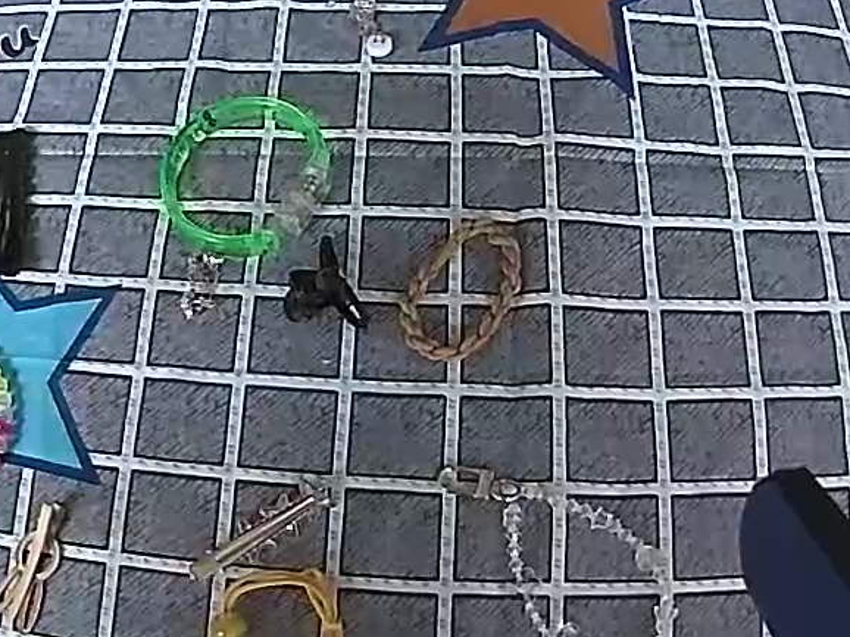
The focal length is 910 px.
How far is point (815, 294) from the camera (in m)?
0.364
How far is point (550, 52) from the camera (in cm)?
43.2
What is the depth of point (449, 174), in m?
0.402
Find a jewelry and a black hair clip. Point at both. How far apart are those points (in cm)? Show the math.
Jewelry: pixel (458, 237), depth ≈ 38.2 cm
Black hair clip: pixel (0, 165), depth ≈ 41.8 cm
Difference across the image ≈ 21.9 cm
Depth difference = 41.8 - 38.2 = 3.6 cm
Distance = sqrt(difference across the image^2 + depth difference^2) = sqrt(21.9^2 + 3.6^2) = 22.2 cm
